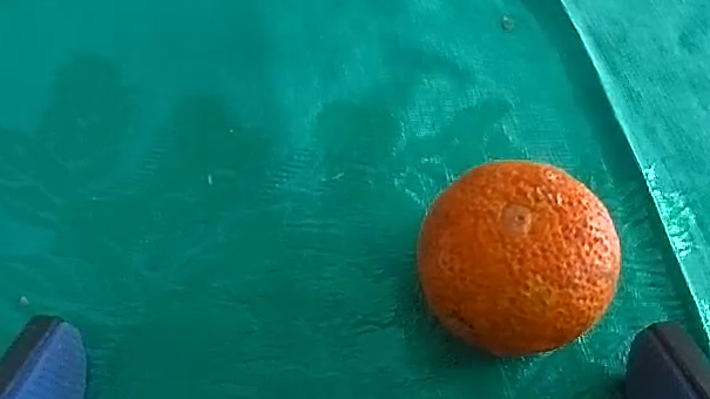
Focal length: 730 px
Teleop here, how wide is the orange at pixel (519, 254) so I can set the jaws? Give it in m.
It measures about 0.031m.
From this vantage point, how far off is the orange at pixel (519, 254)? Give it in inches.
About 4.0in from the camera.
